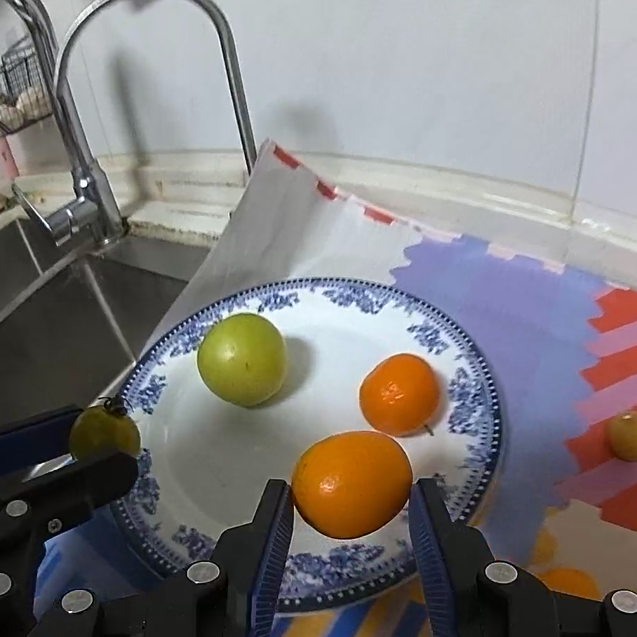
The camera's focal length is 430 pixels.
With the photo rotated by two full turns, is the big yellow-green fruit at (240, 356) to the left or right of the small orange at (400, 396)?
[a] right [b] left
[b] left
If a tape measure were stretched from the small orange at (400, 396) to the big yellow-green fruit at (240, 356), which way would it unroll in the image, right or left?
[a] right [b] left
[b] left
